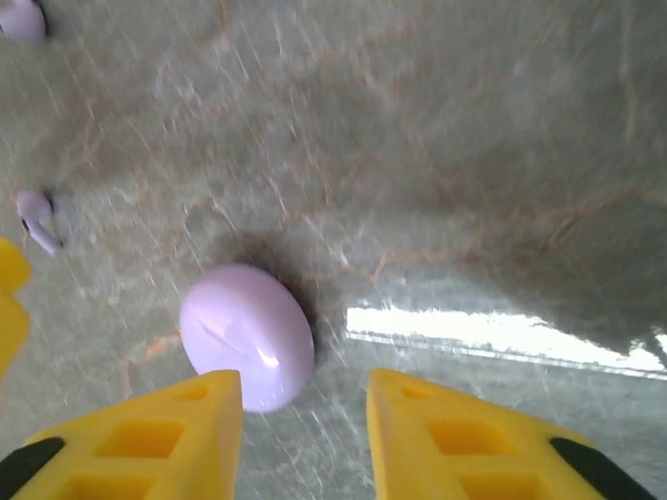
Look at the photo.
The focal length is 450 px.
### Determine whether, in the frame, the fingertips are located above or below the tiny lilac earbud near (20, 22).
below

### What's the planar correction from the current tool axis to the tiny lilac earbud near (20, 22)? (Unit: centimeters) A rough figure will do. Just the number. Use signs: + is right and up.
-11, 7

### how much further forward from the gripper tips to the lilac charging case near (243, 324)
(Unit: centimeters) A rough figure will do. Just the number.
4

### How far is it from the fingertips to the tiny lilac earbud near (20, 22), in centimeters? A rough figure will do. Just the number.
17

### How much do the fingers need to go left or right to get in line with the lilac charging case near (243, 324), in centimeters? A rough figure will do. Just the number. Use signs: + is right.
-2

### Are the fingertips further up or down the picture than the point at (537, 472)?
up

